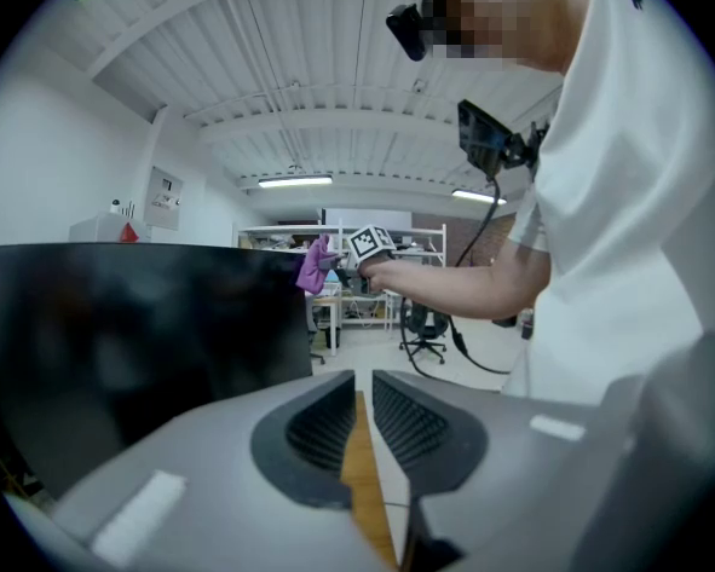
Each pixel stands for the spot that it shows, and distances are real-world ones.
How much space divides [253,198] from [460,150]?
143.40 inches

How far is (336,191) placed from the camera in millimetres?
3153

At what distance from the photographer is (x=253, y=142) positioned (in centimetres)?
179.6

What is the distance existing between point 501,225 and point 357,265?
183.35 inches

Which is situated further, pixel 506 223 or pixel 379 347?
pixel 506 223

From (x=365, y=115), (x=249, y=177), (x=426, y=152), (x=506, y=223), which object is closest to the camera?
(x=365, y=115)

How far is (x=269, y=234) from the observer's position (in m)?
3.13

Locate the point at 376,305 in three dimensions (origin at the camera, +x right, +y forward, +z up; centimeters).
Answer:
(33.1, 310.0, -33.1)

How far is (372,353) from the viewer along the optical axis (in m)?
2.14

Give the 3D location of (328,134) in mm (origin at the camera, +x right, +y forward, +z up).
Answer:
(-347, 1853, 1863)

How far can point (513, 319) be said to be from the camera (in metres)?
2.78

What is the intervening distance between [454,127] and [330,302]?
7.873 feet

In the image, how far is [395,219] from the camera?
401.8 centimetres

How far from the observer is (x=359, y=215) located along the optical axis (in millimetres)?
3988

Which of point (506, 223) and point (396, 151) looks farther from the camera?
point (506, 223)

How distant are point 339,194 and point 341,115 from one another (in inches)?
69.32

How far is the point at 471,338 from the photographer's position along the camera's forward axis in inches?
99.13

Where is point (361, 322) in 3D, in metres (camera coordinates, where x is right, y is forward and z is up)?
(0.061, 2.947, -0.592)

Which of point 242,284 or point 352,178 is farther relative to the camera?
point 352,178

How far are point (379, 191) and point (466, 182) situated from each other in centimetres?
166.3

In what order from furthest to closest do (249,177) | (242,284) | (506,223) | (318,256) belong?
(506,223), (249,177), (318,256), (242,284)

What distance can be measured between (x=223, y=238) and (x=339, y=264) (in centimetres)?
290.3

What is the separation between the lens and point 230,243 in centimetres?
262.1
